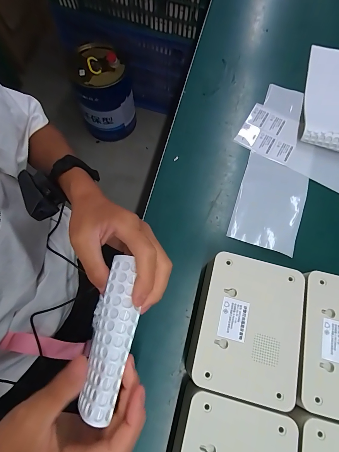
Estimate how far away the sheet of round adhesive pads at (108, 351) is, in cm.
21.4
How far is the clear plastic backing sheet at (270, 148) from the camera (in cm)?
40.1
